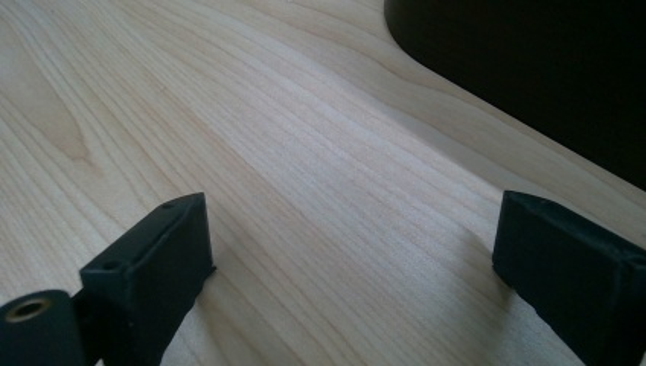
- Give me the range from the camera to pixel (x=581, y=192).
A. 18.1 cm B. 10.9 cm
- B.
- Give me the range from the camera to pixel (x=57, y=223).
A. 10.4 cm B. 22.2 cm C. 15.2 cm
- A.
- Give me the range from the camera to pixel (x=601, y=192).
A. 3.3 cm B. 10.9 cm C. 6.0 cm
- B.
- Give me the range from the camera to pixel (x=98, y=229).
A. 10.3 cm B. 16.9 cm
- A.
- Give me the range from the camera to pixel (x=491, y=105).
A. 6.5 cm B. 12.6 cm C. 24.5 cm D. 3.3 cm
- B.
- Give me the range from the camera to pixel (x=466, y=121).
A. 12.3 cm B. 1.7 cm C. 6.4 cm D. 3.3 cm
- A.
